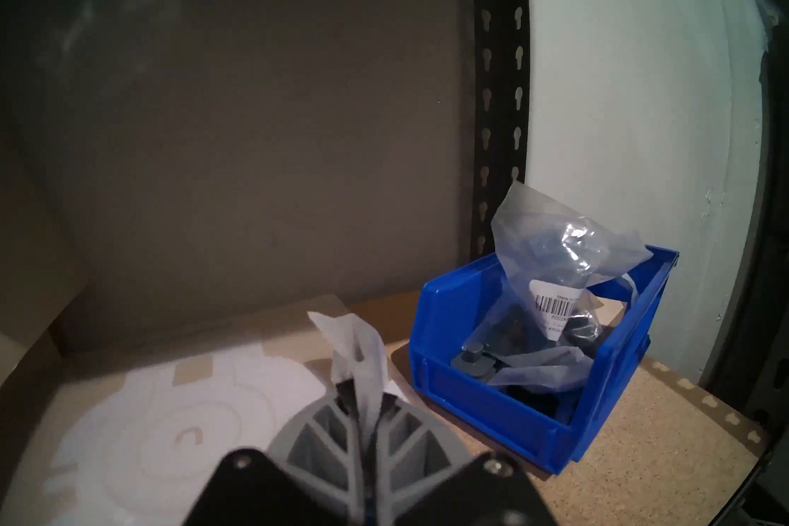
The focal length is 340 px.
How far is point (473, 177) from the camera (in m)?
0.364
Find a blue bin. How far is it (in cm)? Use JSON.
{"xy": [458, 298], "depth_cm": 21.6}
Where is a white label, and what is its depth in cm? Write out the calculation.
Location: (556, 300)
Opposite edges: (546, 336), (556, 284)
Size in the image = sqrt((556 - 546)^2 + (336 - 284)^2) = 53 px
Real size: about 2.9 cm
Distance from the camera = focal length * real size / size in the image = 340 * 2.9 / 53 = 18.6 cm
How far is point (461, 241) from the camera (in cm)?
39.2
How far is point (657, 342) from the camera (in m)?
0.677
